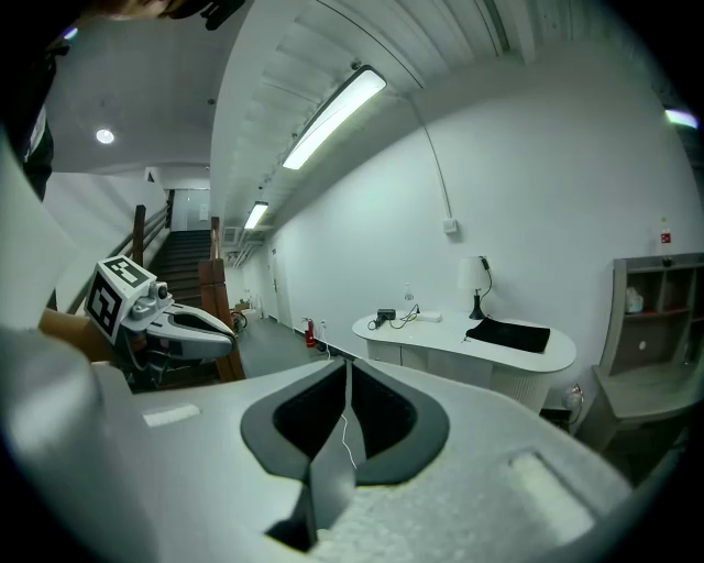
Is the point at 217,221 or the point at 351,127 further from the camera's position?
the point at 217,221

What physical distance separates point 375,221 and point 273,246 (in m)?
2.999

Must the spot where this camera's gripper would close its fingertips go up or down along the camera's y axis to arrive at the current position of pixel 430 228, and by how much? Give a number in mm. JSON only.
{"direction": "up", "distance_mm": 415}

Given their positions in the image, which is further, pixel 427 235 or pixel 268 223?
pixel 268 223

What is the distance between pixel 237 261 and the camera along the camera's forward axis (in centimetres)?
448.6

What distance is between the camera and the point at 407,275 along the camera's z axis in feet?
4.216

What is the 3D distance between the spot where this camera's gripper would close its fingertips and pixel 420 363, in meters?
0.960

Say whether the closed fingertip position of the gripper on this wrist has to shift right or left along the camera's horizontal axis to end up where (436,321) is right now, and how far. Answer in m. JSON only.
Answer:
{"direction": "right", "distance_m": 0.511}

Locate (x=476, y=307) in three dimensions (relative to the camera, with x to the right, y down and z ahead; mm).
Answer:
(738, 167, 837)

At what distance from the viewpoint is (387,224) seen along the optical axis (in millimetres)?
1356

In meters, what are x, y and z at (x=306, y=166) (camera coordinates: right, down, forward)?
(-0.609, -1.524, 1.960)

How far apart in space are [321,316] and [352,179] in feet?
5.899

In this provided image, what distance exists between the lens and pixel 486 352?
0.497 metres

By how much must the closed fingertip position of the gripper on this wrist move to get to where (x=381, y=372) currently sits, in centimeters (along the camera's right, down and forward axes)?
(2.4, 0.1, -1.9)

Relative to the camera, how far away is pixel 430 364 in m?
0.873

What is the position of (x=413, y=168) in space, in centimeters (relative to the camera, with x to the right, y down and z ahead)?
(47.2, -84.7, 109.6)

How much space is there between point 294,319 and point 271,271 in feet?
5.053

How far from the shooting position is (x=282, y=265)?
3.317m

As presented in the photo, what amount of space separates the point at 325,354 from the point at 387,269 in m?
1.591

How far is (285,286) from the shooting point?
130.65 inches

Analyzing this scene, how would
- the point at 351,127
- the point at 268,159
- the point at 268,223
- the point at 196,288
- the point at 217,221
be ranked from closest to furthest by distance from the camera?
1. the point at 351,127
2. the point at 268,159
3. the point at 196,288
4. the point at 217,221
5. the point at 268,223

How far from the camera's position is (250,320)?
14.795ft

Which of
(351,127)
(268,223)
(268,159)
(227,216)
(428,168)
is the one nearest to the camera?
(428,168)

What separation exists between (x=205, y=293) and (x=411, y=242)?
145.5cm

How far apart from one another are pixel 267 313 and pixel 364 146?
4994mm

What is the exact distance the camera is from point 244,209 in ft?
9.085

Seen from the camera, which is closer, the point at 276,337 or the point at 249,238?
the point at 276,337
